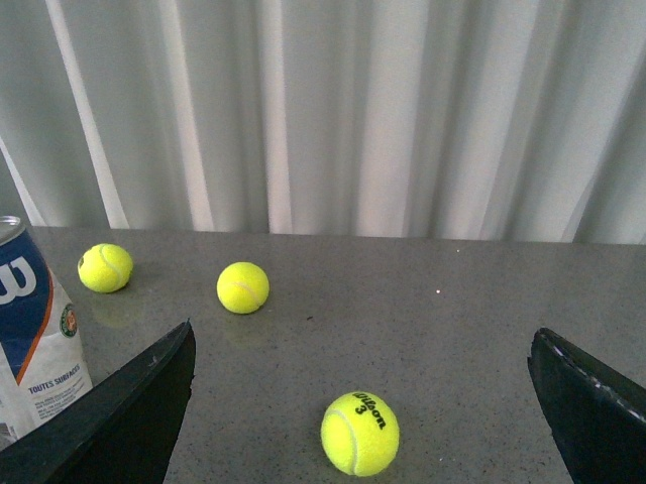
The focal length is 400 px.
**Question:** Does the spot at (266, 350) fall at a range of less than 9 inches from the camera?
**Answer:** no

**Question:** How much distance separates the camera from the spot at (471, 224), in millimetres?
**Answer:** 710 millimetres or so.

